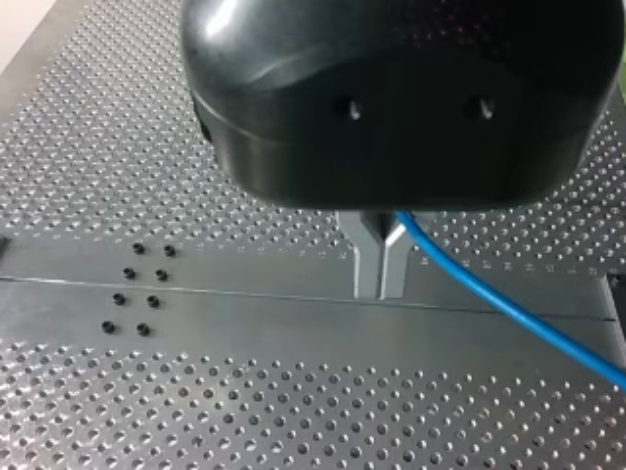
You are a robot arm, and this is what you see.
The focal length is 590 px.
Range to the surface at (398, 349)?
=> 50.4 centimeters
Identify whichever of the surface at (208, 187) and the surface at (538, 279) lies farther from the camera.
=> The surface at (208, 187)
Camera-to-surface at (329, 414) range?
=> 46.5 centimeters
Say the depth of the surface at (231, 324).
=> 52.3 centimeters
